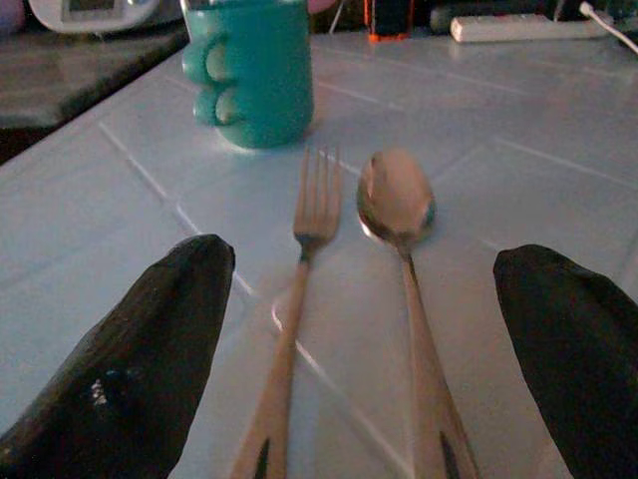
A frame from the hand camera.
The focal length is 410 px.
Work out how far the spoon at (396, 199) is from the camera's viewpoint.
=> Roughly 0.200 m.
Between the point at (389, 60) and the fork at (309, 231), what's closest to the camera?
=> The fork at (309, 231).
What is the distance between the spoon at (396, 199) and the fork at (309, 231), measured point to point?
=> Somewhere around 0.046 m.
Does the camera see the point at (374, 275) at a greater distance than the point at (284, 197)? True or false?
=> False
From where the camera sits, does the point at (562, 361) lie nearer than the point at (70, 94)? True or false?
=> True
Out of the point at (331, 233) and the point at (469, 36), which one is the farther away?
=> The more distant is the point at (469, 36).
